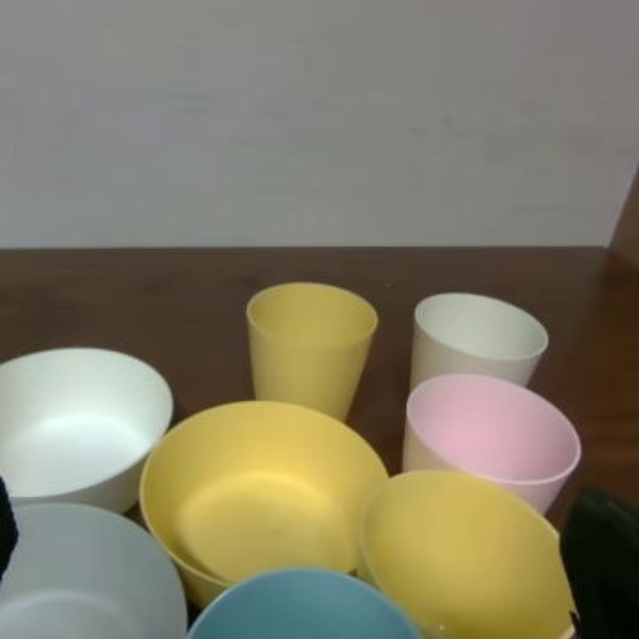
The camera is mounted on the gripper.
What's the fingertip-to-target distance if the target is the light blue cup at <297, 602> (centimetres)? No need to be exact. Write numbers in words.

twelve centimetres

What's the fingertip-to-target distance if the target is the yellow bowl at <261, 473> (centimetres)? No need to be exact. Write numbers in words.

twenty-five centimetres

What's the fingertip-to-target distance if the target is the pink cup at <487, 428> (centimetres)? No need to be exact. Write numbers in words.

twenty-four centimetres

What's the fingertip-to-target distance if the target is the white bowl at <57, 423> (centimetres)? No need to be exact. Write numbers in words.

thirty centimetres

